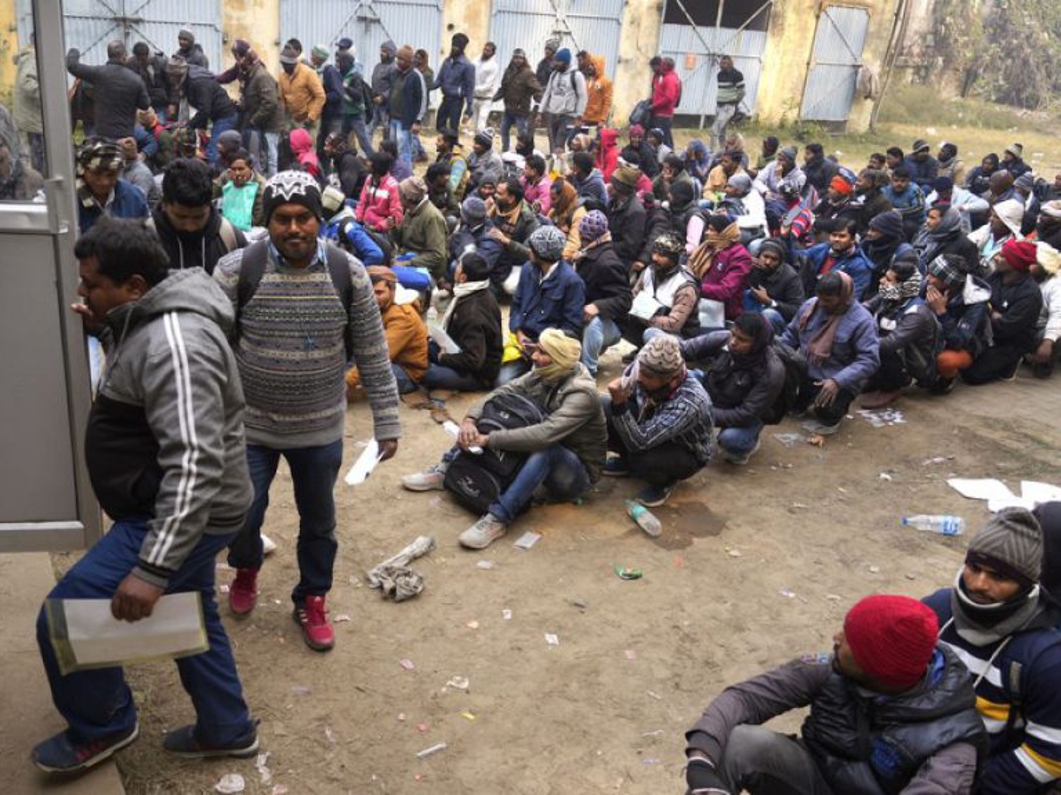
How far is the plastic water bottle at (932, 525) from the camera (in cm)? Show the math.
Edges: (902, 524), (963, 525)
Real size ≈ 37.4 cm
Size in pixels = sqrt((963 - 902)^2 + (525 - 524)^2) = 61 px
Focal length ≈ 990 px
Distance = focal length * real size / size in pixels = 990 * 37.4 / 61 = 607.0 cm
